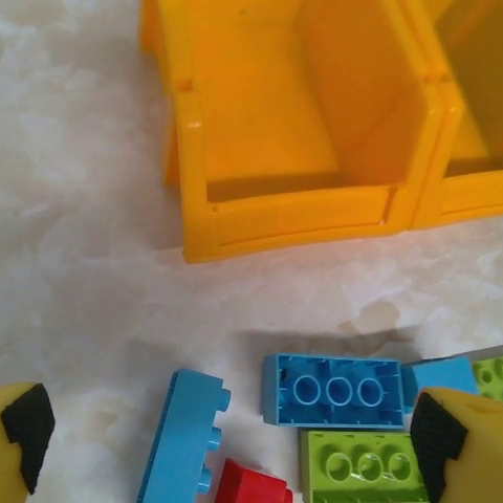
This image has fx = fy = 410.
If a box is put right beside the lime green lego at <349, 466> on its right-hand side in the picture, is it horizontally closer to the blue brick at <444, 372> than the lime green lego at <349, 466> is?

Yes.

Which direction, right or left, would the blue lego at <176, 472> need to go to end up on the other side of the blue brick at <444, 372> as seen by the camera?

Right.

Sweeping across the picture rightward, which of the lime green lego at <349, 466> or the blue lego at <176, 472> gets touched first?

The blue lego.

